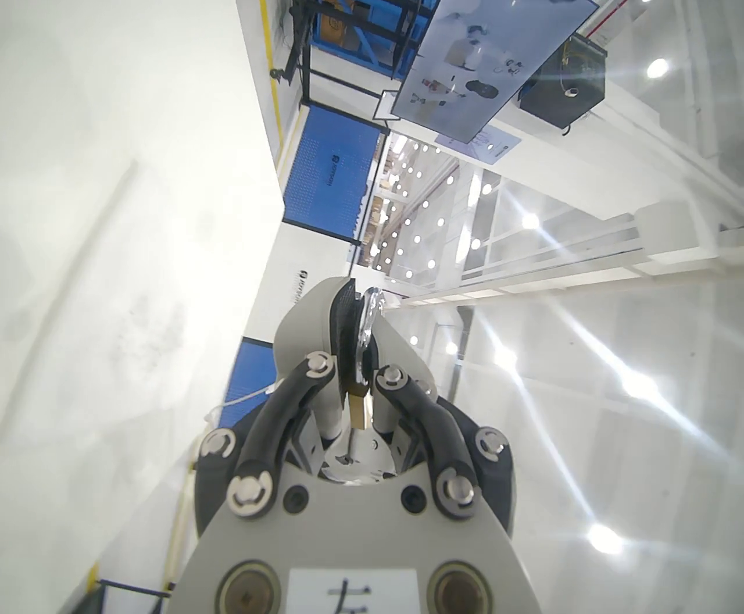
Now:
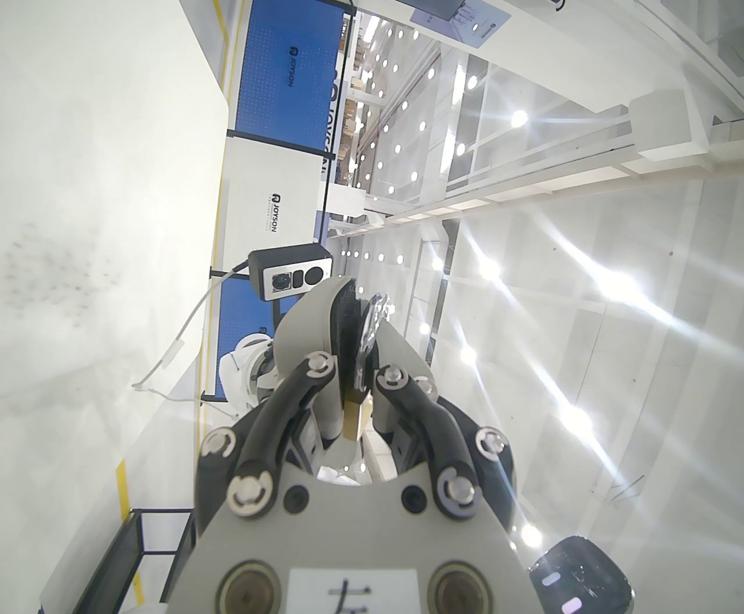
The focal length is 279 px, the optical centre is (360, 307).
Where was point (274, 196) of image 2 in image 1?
[302, 273]
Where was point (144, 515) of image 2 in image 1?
[110, 588]
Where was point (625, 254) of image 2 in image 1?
[644, 353]
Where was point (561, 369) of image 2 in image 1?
[587, 475]
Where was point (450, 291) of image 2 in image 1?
[463, 377]
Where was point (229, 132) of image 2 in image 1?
hidden
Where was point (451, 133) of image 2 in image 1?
[466, 230]
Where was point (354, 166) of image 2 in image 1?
[377, 251]
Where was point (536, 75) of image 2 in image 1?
[545, 187]
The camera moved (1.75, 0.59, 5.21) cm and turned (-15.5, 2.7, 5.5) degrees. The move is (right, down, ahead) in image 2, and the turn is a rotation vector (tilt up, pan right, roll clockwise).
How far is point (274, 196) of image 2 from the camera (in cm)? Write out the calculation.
In image 1: (302, 273)
Lens distortion: small
Without the rotation = (302, 273) rotated by (15.5, -2.7, -5.5) degrees = (276, 198)
Disparity in x = 276 − 274 = 2 px, too small to triangulate
Depth by eye ≈ 303.9 cm
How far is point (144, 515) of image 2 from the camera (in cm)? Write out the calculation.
In image 1: (110, 588)
Lens distortion: too large to triangulate
Depth by eye ≈ 197.3 cm
